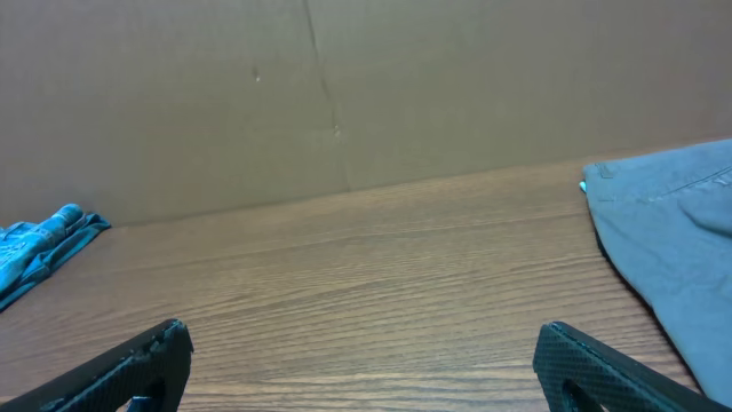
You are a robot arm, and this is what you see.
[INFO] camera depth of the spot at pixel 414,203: 22 in
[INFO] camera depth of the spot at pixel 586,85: 21 in
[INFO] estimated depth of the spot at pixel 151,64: 22 in
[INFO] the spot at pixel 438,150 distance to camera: 24 in
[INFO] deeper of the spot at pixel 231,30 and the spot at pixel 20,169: the spot at pixel 20,169
